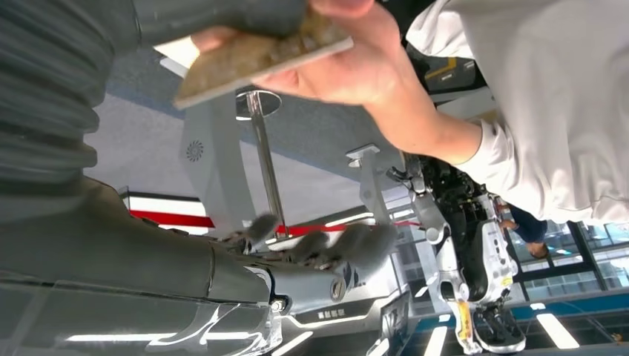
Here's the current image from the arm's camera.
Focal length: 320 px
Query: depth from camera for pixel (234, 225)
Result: Roughly 131.2 centimetres from the viewpoint.
